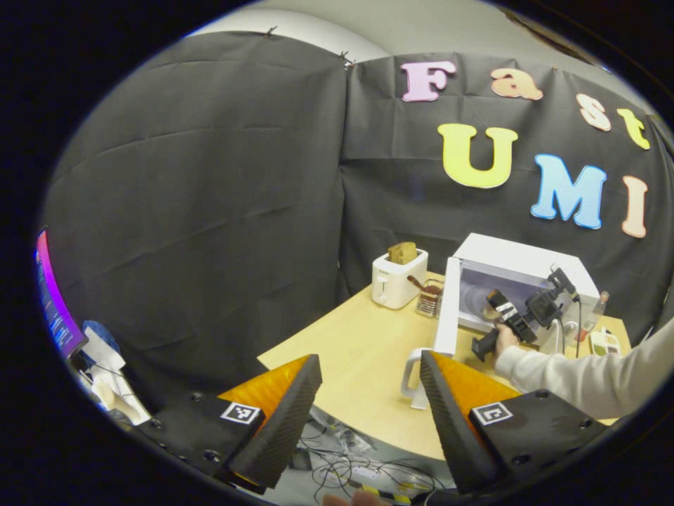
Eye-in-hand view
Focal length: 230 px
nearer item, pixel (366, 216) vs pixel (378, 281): Pixel (378, 281)
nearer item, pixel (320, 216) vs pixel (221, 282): Pixel (221, 282)
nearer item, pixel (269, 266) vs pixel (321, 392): Pixel (321, 392)
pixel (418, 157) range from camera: 0.887 metres
